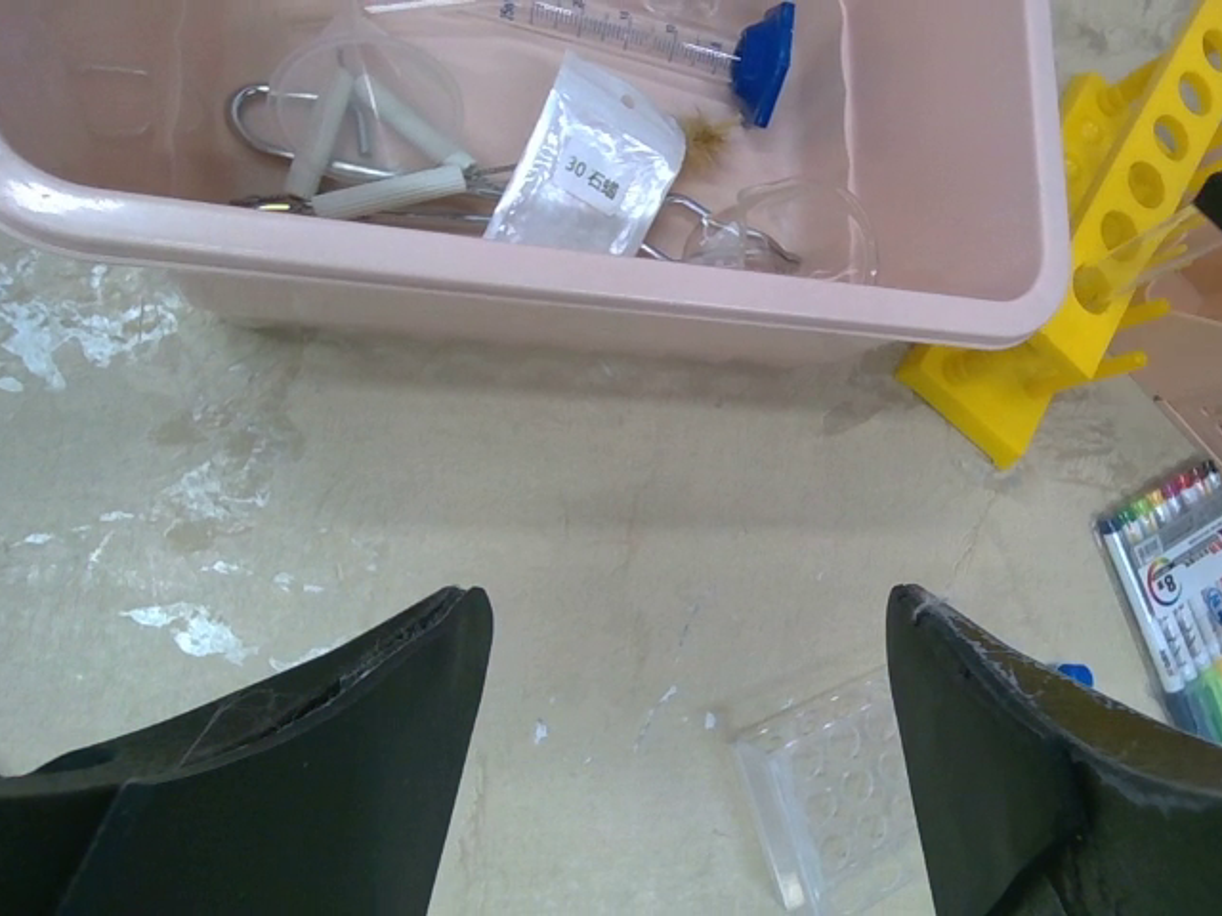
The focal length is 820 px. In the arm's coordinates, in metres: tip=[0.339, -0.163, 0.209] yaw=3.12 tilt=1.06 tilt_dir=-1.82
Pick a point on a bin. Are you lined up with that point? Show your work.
Bin: pixel (71, 90)
Going straight down, the gripper lands at: (520, 611)
Error right in the image ≈ -0.130 m
Error up in the image ≈ 0.120 m
Image right, in the arm's axes = (cos(yaw), sin(yaw)) = (cos(3.12), sin(3.12)) = (-1.000, 0.022)
Image up, in the arm's axes = (-sin(yaw), cos(yaw)) = (-0.022, -1.000)
Move = error right × image right + error up × image up = -0.130 × (-1.000, 0.022) + 0.120 × (-0.022, -1.000) = (0.127, -0.123) m
Goal = tip + move = (0.339, -0.163) + (0.127, -0.123) = (0.466, -0.286) m
Length of the move = √(0.127² + (-0.123)²) = 0.177 m
Lined up (within 0.02 m)? 0.177 ≥ 0.02, so no
